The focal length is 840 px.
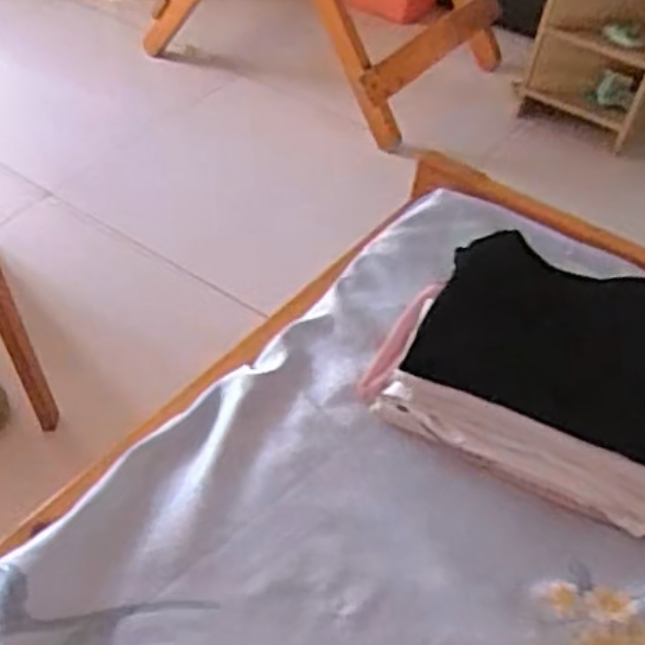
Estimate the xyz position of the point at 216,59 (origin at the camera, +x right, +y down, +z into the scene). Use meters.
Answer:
(-0.257, -0.607, 2.060)

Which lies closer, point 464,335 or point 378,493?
point 378,493

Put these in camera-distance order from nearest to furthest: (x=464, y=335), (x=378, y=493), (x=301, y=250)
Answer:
(x=378, y=493), (x=464, y=335), (x=301, y=250)

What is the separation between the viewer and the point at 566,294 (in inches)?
34.17

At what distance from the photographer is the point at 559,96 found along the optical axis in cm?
194.7

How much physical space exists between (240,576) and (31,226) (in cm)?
111.8

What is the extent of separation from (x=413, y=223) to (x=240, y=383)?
328 mm

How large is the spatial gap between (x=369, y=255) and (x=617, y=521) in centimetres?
41.4

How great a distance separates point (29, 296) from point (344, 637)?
40.26 inches

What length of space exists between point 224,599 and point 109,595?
0.325ft

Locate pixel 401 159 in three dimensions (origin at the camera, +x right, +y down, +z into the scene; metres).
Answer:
(0.157, -0.329, 1.835)

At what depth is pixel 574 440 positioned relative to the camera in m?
0.73

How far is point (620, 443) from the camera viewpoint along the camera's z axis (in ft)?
2.50

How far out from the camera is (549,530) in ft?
2.46

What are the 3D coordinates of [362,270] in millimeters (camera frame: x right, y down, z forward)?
(43, -54, 988)

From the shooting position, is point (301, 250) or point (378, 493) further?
point (301, 250)

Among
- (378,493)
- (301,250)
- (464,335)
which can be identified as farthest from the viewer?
(301,250)

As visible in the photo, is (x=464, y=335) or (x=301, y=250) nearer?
(x=464, y=335)

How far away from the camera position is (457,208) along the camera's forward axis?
1045mm

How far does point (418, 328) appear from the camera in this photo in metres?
0.88

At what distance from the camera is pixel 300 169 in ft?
6.42

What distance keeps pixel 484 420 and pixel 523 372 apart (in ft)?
0.27

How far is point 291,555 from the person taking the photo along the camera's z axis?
0.72 m
